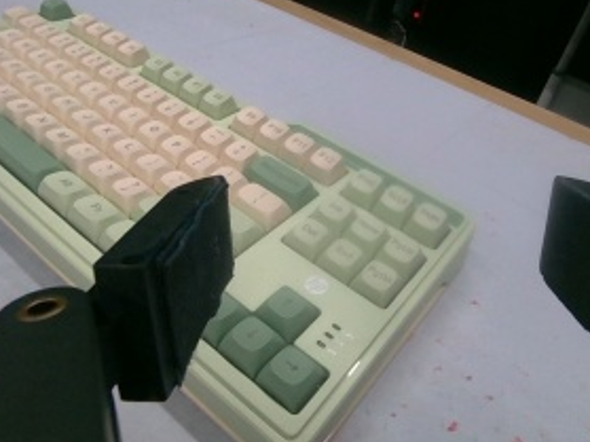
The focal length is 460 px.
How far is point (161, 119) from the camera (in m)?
0.265
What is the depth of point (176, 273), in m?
0.072
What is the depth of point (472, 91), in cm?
50.7
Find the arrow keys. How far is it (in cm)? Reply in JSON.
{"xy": [267, 345], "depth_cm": 16.5}
